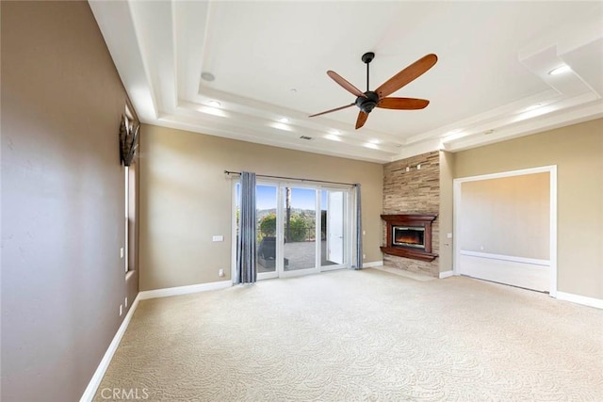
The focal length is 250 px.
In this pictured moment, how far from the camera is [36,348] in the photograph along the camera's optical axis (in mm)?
1374

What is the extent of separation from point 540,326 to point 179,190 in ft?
19.8

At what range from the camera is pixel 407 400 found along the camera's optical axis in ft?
6.82

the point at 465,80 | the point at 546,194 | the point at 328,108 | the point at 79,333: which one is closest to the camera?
the point at 79,333

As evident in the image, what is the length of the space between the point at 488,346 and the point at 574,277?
3.07 m

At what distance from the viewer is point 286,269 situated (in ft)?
19.7

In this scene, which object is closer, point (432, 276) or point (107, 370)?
point (107, 370)

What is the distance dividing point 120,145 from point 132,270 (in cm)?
209

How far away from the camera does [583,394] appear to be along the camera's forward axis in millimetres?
2156

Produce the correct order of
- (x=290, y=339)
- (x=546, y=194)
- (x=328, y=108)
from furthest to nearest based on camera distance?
(x=546, y=194) > (x=328, y=108) > (x=290, y=339)

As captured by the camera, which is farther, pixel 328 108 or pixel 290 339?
pixel 328 108

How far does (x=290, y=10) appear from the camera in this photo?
2.44 metres

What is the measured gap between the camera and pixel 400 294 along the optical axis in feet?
15.6

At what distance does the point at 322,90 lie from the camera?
13.0 ft

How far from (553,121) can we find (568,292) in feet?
10.0

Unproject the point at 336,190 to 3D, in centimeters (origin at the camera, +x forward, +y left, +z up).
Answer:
(690, -97, 28)

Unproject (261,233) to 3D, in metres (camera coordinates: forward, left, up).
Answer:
(5.69, 0.91, -0.75)

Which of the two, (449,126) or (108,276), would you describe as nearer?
(108,276)

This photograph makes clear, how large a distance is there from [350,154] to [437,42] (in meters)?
3.77

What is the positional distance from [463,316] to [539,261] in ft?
20.0

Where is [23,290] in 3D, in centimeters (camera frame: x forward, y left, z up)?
(127, 141, -45)

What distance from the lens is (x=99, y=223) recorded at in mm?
2365

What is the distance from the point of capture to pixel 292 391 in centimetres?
219
